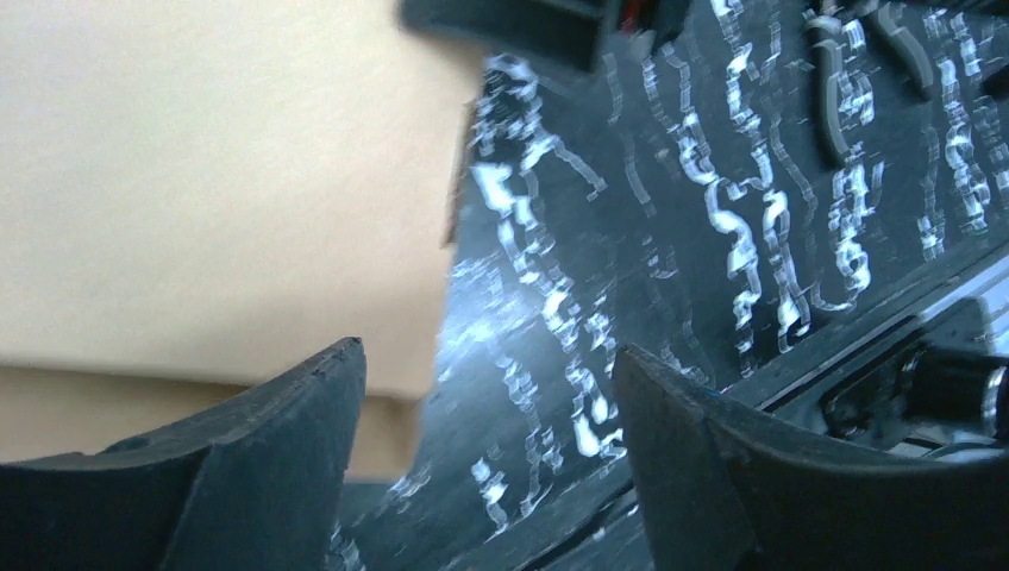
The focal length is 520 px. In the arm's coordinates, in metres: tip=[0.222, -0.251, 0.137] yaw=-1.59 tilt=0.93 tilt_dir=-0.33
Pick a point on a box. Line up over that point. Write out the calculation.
Box: pixel (232, 131)
Going straight down, the gripper lands at: (430, 332)
Gap right in the image ~ -0.071 m
Gap up in the image ~ 0.073 m
Image right, in the arm's axes = (cos(yaw), sin(yaw)) = (cos(-1.59), sin(-1.59)) = (-0.019, -1.000)
Image up, in the arm's axes = (-sin(yaw), cos(yaw)) = (1.000, -0.019)
Move = gap right * image right + gap up * image up = -0.071 * (-0.019, -1.000) + 0.073 * (1.000, -0.019) = (0.074, 0.070) m
New position = tip + move = (0.222, -0.251) + (0.074, 0.070) = (0.296, -0.181) m
Distance to move = sqrt(0.074**2 + 0.070**2) = 0.102 m
Lined up before moving (within 0.02 m)? 0.102 >= 0.02, so no
